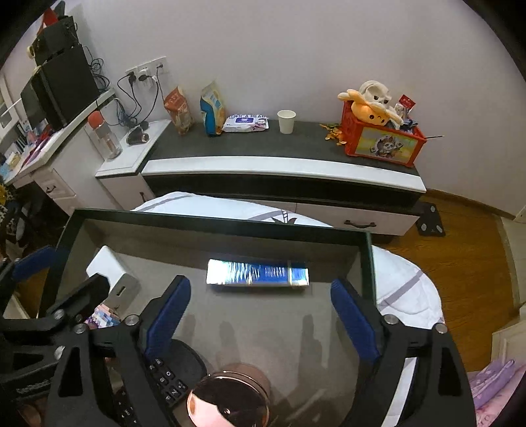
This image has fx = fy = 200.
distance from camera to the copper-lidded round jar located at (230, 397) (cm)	7.7
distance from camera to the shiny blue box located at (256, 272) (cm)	15.6
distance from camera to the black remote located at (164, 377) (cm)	10.7
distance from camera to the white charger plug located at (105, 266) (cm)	15.2
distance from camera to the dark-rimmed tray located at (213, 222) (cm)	14.0
